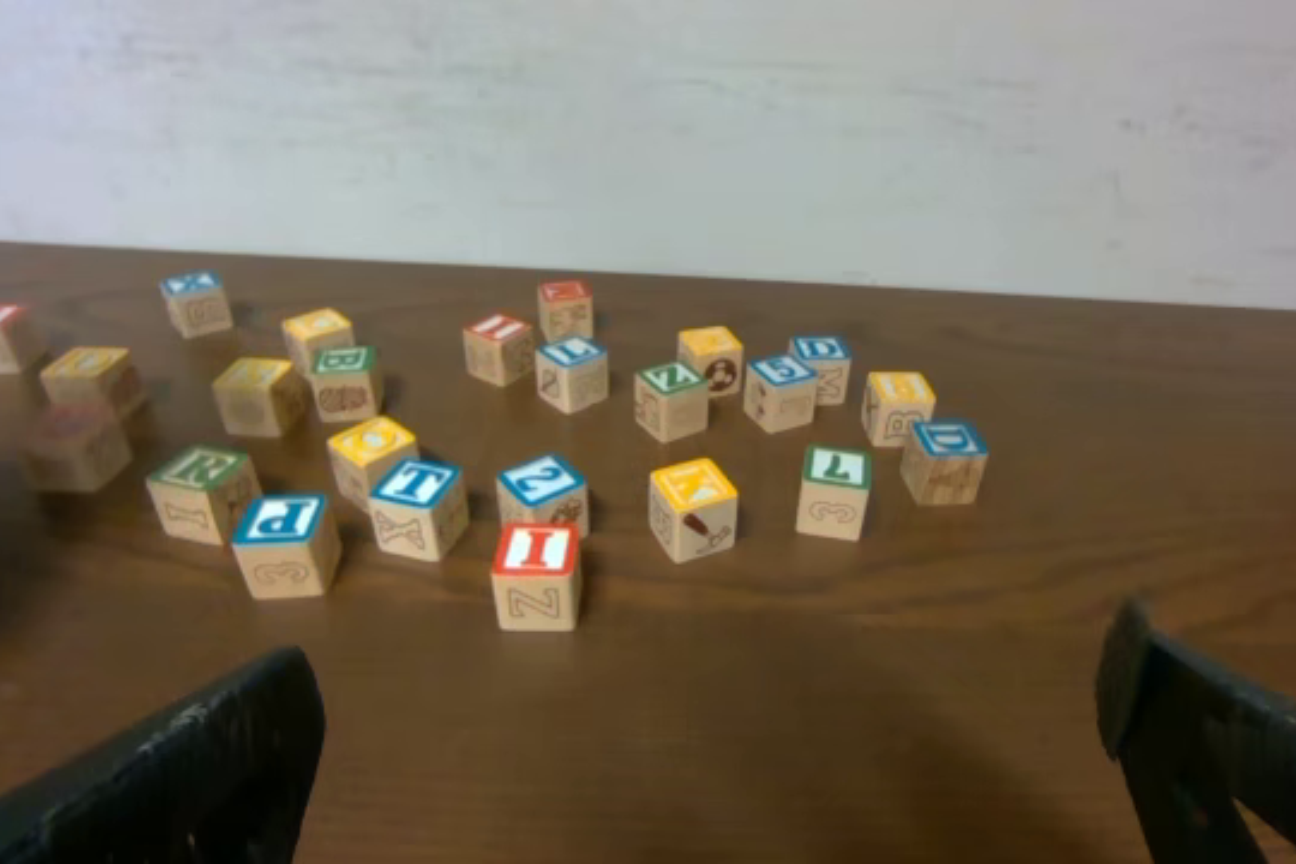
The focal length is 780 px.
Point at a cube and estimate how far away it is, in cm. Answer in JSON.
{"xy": [694, 500], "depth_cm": 32.9}
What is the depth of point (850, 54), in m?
0.524
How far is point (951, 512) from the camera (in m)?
0.377
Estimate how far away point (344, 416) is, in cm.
41.6
